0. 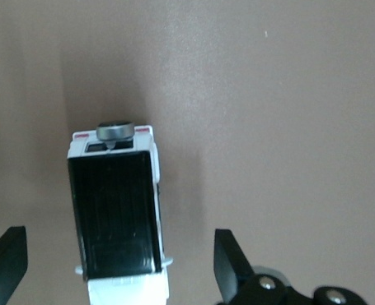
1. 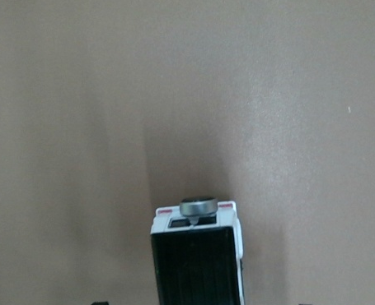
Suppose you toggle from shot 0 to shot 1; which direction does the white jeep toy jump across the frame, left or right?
right
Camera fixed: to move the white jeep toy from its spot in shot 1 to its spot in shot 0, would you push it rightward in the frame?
no
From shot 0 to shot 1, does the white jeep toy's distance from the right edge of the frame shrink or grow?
shrink
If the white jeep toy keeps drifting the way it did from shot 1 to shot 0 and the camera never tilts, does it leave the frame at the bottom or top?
top
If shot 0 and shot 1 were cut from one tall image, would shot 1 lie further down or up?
up
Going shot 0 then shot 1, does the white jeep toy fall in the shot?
yes
